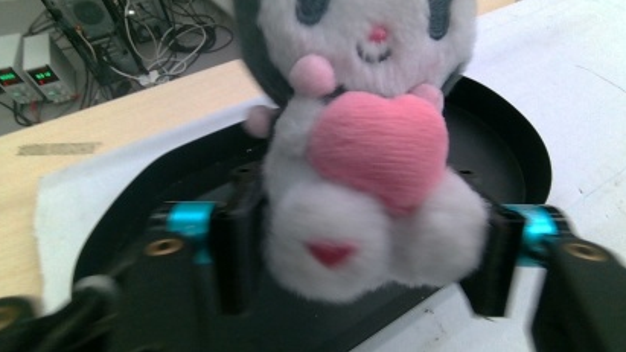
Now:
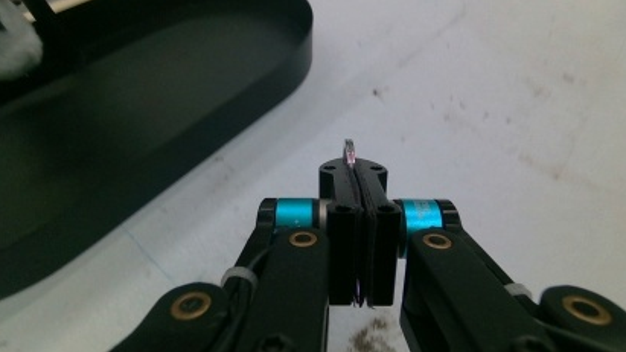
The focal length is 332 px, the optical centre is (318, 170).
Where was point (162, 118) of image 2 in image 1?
hidden
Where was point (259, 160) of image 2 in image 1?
[470, 325]
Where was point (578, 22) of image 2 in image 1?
out of view
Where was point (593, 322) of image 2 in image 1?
on the gripper
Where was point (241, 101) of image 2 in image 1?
hidden
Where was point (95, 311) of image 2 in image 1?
out of view
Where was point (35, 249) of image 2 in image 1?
out of view
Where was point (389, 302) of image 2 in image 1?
on the gripper
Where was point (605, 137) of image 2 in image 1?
out of view
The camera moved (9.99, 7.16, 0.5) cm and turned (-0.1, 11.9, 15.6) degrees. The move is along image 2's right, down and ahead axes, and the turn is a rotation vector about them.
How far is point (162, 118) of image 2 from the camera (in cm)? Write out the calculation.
Same point in image 1: hidden, so can't triangulate
Estimated depth: about 21.1 cm
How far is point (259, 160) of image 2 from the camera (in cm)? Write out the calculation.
Same point in image 1: (470, 325)
Lens distortion: small
Corrected for the turn = (470, 325) rotated by (0.1, -11.9, -15.6) degrees = (426, 278)
Disparity in x = 426 - 259 = 167 px
Pixels from centre = 426 - 318 = 108 px
Depth = (focal length * move right - pixels from centre * move ahead) / disparity = (332 * 9.99 - 108 * 0.5) / 167 = (3316.68 - 54) / 167 = 3262.68 / 167 = 19.5 cm
